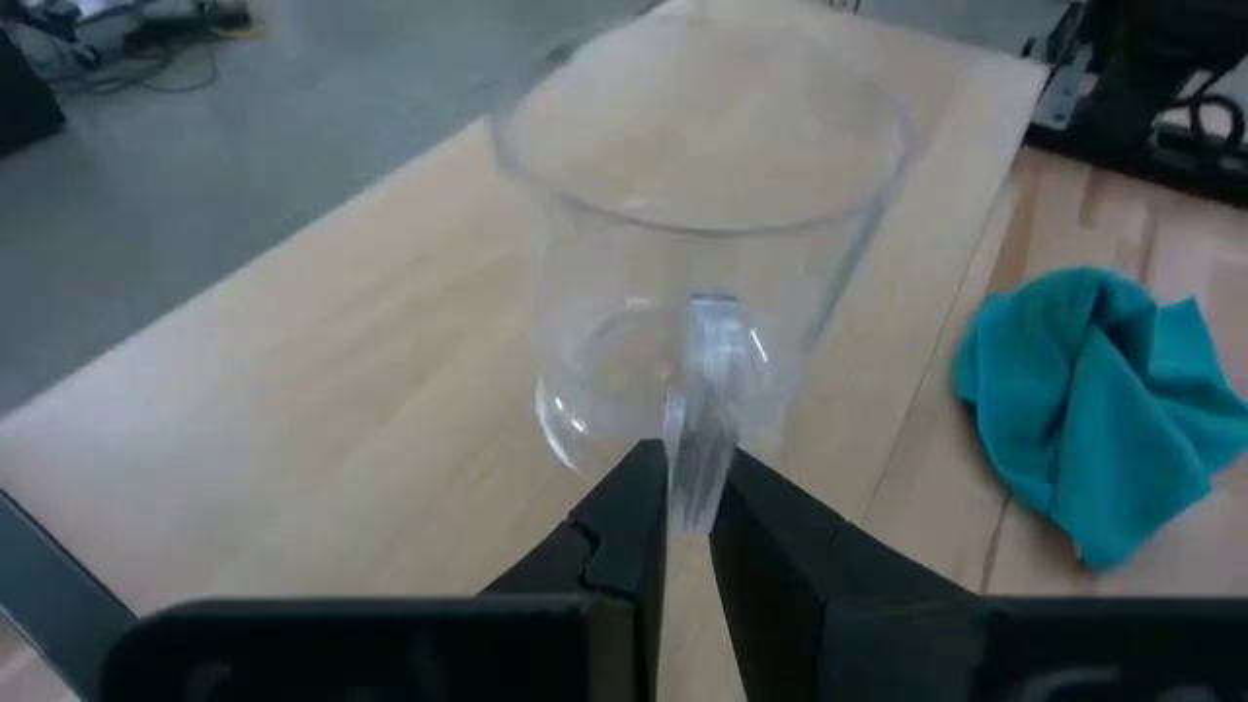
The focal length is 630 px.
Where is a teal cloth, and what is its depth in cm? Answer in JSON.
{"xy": [1112, 412], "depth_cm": 31.7}
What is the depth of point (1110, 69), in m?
0.491
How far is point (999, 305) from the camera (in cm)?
38.3
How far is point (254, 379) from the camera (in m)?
0.197
